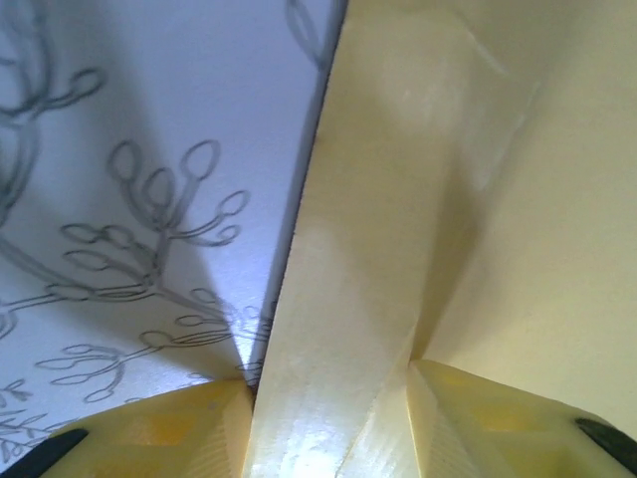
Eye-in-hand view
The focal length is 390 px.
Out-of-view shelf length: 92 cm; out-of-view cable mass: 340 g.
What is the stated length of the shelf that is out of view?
The stated length of the shelf is 92 cm.

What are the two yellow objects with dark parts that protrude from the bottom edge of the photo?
Gripper fingers

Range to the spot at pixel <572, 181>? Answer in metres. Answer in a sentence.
Measured from the camera, the spot at pixel <572, 181> is 0.071 m away.

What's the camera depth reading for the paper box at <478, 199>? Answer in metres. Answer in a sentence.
Seen from the camera, the paper box at <478, 199> lies at a depth of 0.068 m.

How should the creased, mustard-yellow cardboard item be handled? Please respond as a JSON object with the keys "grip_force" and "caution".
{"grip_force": "light", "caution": "Avoid crushing or further creasing the thin material."}

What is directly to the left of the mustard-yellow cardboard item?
A pale surface with a branching plant pattern

